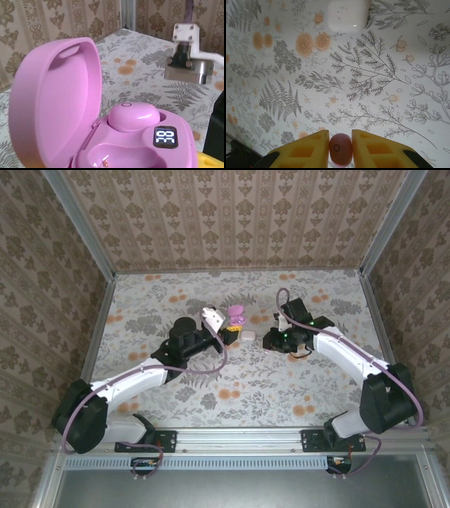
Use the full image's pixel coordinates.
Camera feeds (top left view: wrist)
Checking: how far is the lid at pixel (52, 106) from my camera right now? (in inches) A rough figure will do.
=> 3 inches
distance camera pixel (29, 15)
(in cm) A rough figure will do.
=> 57 centimeters
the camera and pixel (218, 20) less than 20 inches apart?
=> no
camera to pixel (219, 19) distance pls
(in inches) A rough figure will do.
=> 25 inches
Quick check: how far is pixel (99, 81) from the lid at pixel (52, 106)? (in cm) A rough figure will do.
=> 3 centimeters
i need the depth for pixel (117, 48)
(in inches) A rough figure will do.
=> 27 inches
